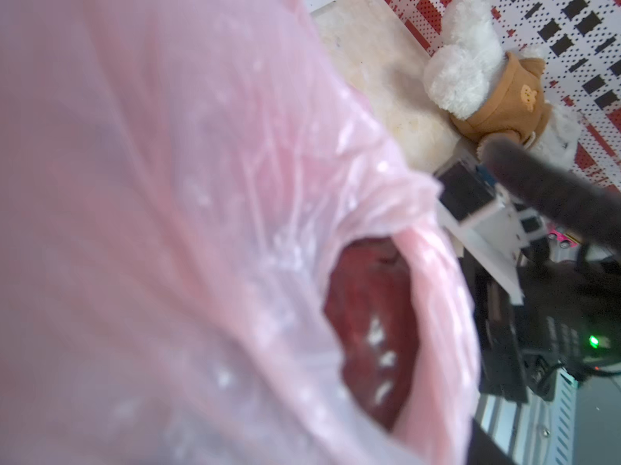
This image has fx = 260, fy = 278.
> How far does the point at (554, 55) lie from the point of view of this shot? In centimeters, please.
40.0 centimetres.
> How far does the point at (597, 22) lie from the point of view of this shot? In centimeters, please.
35.7 centimetres.
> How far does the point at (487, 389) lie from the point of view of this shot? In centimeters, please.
17.1 centimetres.
